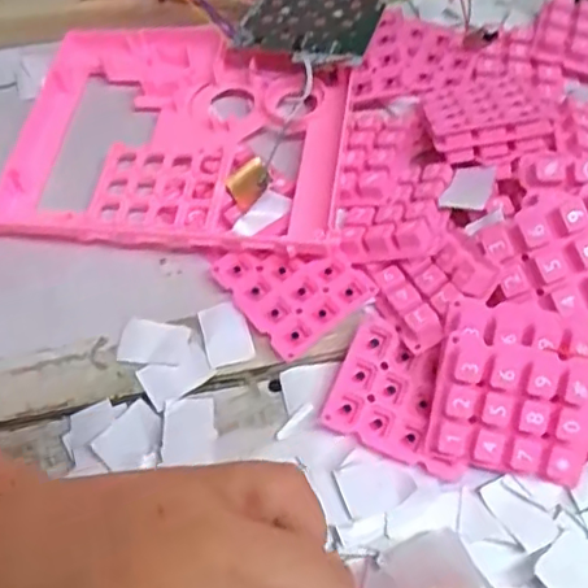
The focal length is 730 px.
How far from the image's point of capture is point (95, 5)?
39.5 cm

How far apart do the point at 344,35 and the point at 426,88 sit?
0.170ft

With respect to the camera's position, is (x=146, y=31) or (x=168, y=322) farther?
(x=146, y=31)

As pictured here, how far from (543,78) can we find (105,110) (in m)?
0.226

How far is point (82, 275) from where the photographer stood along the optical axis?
334 millimetres

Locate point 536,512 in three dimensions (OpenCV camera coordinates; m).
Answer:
(0.093, 0.084, 0.285)

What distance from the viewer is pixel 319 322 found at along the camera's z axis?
0.309 metres

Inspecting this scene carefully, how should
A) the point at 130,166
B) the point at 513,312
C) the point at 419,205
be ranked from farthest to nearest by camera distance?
the point at 130,166
the point at 419,205
the point at 513,312

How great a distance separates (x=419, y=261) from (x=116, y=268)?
5.44 inches

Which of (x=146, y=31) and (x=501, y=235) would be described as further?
(x=146, y=31)

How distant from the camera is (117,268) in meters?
0.334

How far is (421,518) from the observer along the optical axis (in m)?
0.283

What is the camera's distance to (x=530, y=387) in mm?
277

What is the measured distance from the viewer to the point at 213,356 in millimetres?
309

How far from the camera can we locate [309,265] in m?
0.318

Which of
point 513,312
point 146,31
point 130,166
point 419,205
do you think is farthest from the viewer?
point 146,31

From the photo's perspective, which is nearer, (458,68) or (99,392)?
(99,392)

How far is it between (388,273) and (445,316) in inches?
1.46

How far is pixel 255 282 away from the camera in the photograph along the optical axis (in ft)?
1.051

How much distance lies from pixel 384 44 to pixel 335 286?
0.140 metres

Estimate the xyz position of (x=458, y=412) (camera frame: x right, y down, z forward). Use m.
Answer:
(0.063, 0.045, 0.281)

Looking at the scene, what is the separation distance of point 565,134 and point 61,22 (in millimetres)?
274

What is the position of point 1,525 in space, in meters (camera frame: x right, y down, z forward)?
(-0.080, 0.063, 0.197)
